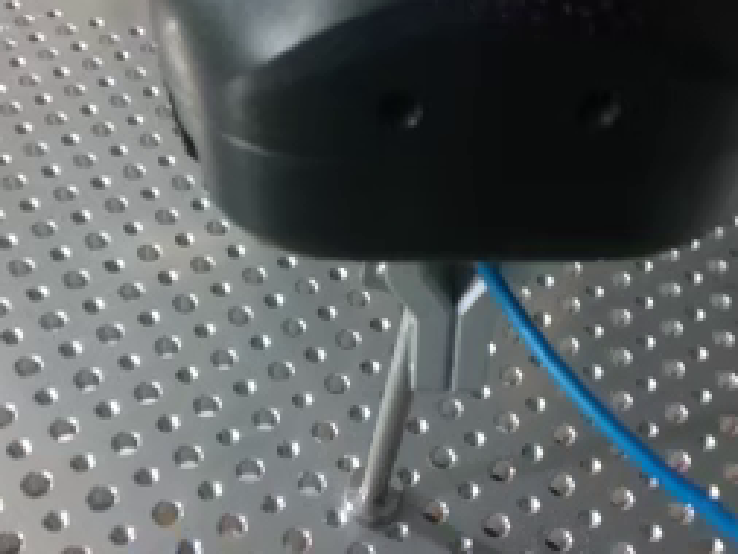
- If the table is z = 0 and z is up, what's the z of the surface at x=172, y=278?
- 0.000 metres
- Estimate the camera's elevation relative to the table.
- 0.253 metres
